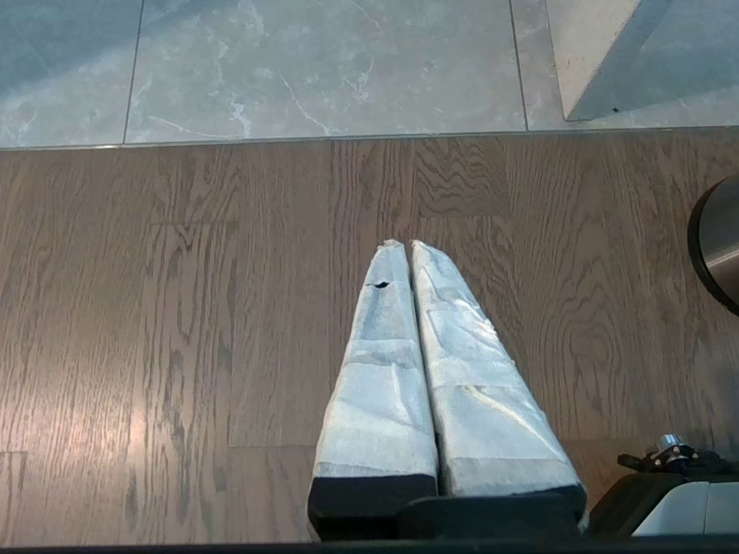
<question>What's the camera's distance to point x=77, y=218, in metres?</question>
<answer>Looking through the camera, point x=77, y=218 is about 0.707 m away.</answer>
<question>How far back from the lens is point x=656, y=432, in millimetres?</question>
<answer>The distance between the lens and point x=656, y=432 is 621 mm.</answer>
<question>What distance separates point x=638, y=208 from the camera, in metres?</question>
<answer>Along the camera's viewing axis, point x=638, y=208 is 0.712 m out.</answer>
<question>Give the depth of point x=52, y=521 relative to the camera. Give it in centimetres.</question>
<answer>The estimated depth of point x=52, y=521 from the camera is 58.9 cm.</answer>
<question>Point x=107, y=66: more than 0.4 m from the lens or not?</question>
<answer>yes</answer>
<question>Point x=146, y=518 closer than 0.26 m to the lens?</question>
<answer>no</answer>
